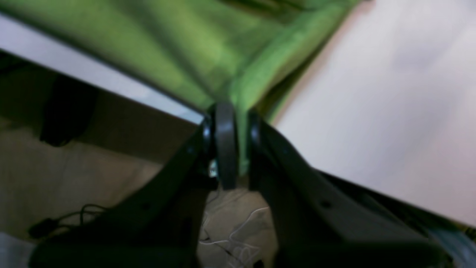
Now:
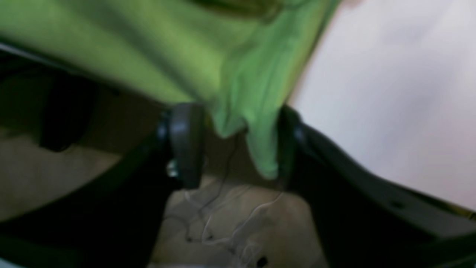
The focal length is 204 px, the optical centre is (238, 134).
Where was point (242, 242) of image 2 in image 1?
[238, 245]
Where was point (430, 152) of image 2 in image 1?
[437, 169]
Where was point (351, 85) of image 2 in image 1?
[365, 101]
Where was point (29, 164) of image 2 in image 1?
[29, 157]
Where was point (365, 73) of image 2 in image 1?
[379, 90]
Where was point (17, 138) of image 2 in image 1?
[18, 131]
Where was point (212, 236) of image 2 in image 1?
[209, 238]
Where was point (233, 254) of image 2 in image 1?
[231, 255]
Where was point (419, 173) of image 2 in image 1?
[425, 189]
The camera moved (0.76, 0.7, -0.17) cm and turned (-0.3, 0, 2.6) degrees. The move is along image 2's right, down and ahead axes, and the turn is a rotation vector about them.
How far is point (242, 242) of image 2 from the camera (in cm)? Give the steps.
In image 1: (238, 245)
Lens distortion: small
Corrected for the turn = (238, 245) rotated by (0.3, 0, -2.6) degrees = (243, 244)
Parallax in y = 244 − 242 = 2 px, too small to triangulate
Estimated depth ≈ 131.8 cm
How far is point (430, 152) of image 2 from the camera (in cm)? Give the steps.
In image 1: (437, 169)
Lens distortion: small
Corrected for the turn = (437, 169) rotated by (0.3, 0, -2.6) degrees = (438, 159)
Parallax in x = 438 − 430 = 8 px, too small to triangulate
Estimated depth ≈ 20.7 cm
